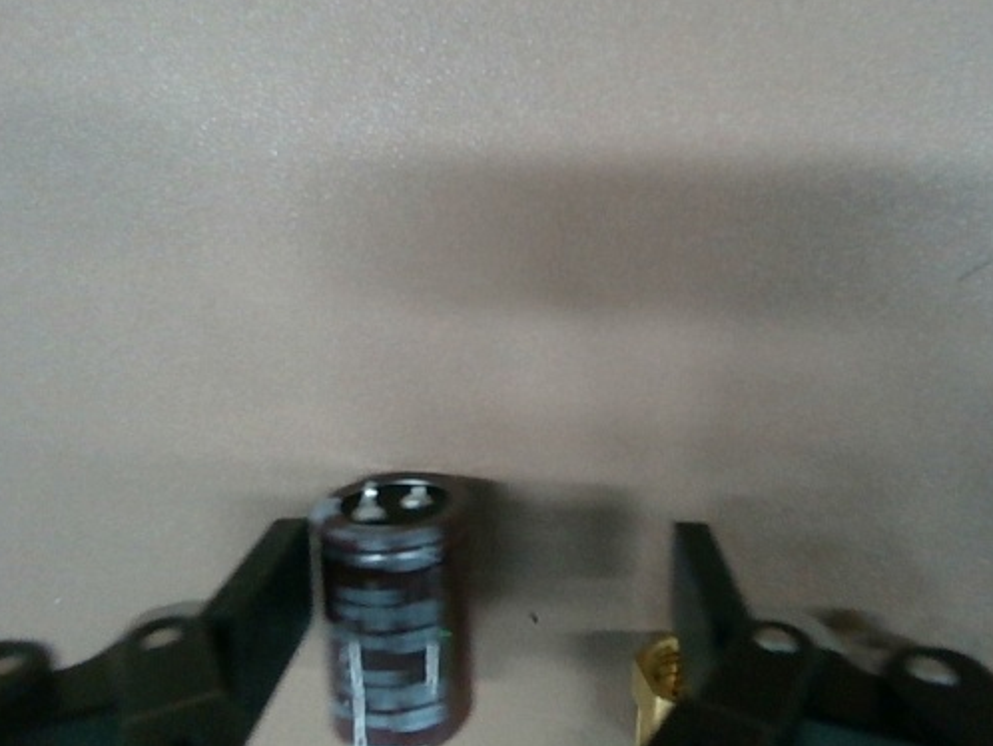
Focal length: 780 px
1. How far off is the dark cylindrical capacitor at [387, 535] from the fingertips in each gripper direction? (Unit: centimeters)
1.7 centimeters left, 1.9 centimeters up, 2.3 centimeters back.
